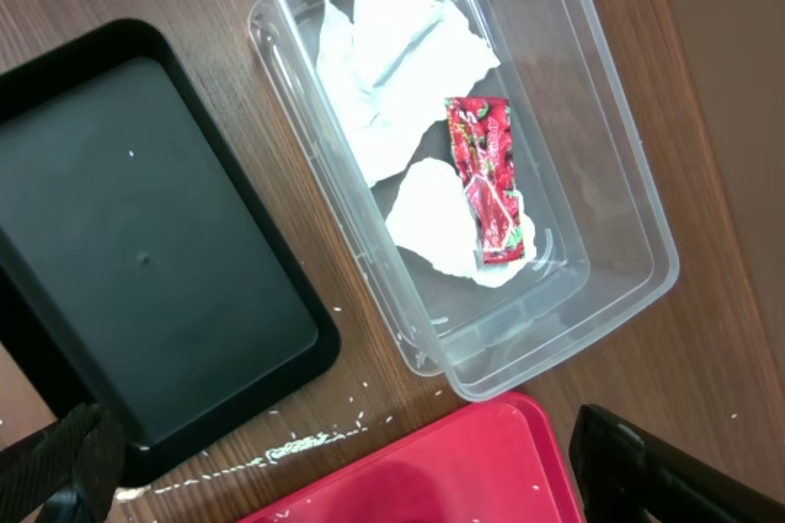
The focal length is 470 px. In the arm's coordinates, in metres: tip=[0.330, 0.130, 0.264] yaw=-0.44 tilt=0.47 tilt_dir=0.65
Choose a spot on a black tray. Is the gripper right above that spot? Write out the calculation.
Black tray: at (63, 176)
Spot straight below the gripper: (264, 289)
Error right in the picture ≈ -0.140 m
Error up in the picture ≈ 0.081 m
Picture right, in the arm's axes = (cos(yaw), sin(yaw)) = (cos(-0.44), sin(-0.44)) = (0.905, -0.426)
Picture up, in the arm's axes = (-sin(yaw), cos(yaw)) = (0.426, 0.905)
Move = error right * picture right + error up * picture up = -0.140 * (0.905, -0.426) + 0.081 * (0.426, 0.905) = (-0.092, 0.133) m
New position = tip + move = (0.330, 0.130) + (-0.092, 0.133) = (0.238, 0.263) m
Length of the move = sqrt((-0.092)^2 + 0.133^2) = 0.162 m
Lined up (within 0.02 m)? 0.162 >= 0.02, so no
